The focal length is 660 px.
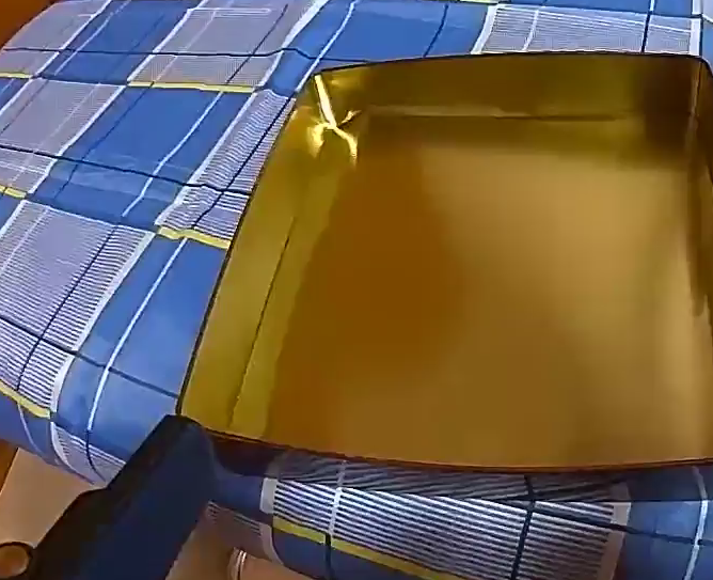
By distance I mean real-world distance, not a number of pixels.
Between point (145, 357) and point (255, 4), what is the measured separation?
415mm

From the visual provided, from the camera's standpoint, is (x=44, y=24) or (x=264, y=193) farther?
(x=44, y=24)

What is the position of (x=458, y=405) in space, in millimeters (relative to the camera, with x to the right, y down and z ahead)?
(52, 61, 337)

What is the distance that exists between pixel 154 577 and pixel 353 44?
0.524 meters

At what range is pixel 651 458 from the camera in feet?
0.954

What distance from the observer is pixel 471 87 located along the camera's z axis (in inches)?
17.37

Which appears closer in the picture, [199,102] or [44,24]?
[199,102]

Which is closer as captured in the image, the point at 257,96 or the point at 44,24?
the point at 257,96

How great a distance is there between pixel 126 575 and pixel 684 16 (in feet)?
1.862

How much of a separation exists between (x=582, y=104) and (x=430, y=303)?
0.183 metres

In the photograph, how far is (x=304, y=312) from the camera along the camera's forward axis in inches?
15.78

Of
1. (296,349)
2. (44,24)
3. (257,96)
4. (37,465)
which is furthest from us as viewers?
(37,465)

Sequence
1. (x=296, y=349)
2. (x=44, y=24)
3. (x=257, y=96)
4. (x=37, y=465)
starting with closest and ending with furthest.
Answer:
(x=296, y=349), (x=257, y=96), (x=44, y=24), (x=37, y=465)

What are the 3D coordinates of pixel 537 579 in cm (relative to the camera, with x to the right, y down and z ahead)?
(8.0, 14.0, 28.3)

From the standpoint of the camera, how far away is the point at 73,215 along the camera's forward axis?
20.18 inches

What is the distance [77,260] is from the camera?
0.478 metres

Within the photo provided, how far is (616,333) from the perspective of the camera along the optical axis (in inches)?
13.18

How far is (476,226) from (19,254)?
1.230 ft

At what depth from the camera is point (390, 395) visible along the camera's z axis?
0.352 meters

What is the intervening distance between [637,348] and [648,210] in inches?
3.89

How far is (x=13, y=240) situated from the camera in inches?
20.29

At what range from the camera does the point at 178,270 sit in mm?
442

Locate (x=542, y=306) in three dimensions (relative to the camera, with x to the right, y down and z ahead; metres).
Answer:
(0.104, 0.010, 0.358)
